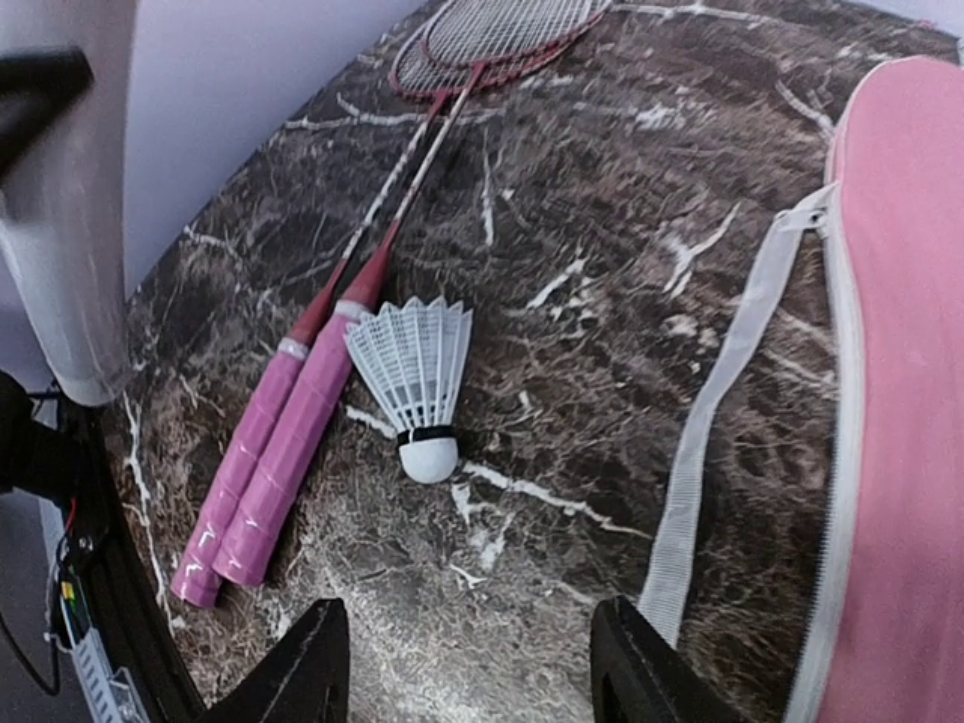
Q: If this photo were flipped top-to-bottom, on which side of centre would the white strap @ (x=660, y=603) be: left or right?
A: right
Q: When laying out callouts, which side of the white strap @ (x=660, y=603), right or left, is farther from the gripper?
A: right
